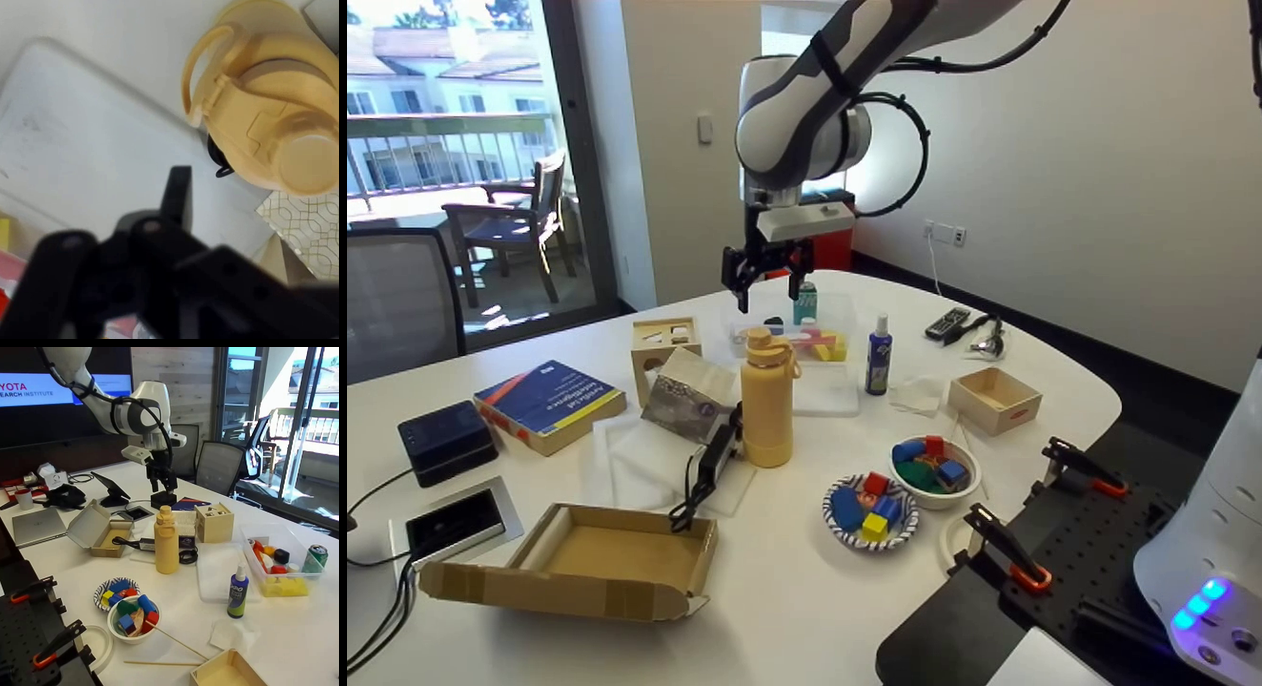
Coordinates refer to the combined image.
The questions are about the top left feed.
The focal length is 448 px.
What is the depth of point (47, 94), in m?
0.465
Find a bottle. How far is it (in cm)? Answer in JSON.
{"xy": [273, 88], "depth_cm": 22.3}
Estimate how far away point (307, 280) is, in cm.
44.4
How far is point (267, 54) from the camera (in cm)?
24.1
